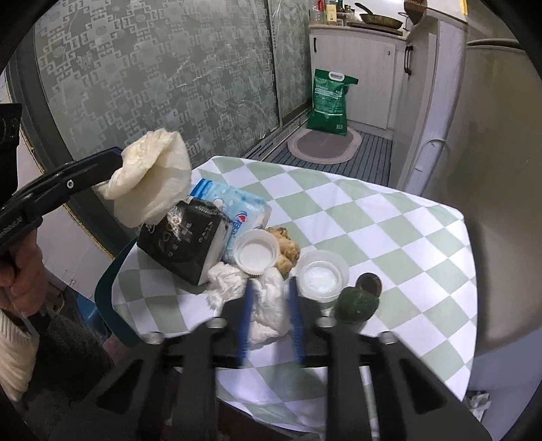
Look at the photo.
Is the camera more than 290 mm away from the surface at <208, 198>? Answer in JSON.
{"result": false}
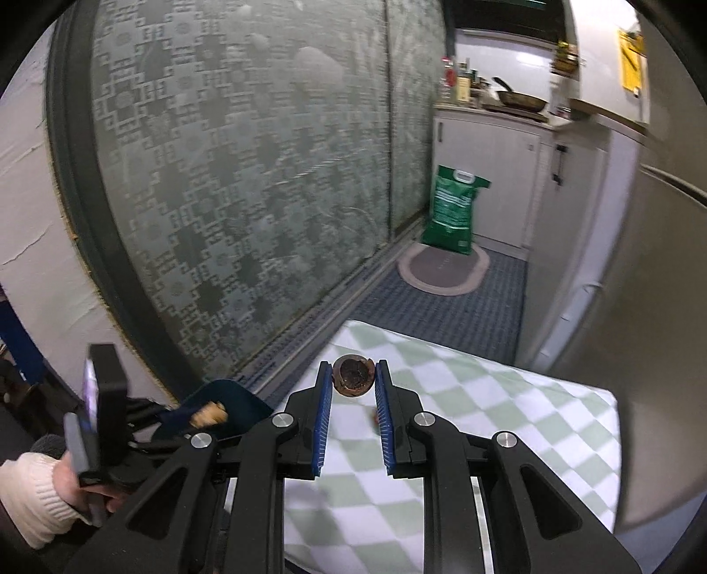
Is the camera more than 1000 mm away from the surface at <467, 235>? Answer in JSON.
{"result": true}
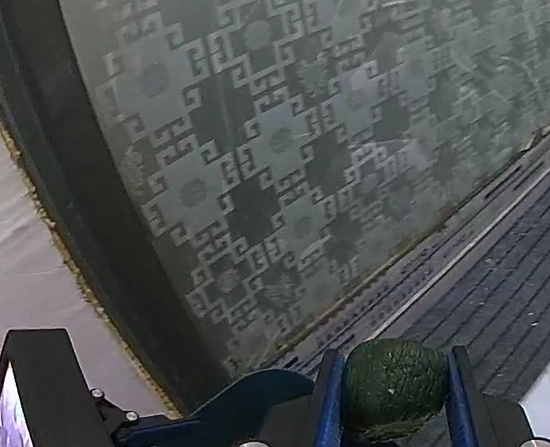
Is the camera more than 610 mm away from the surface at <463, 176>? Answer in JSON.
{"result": true}
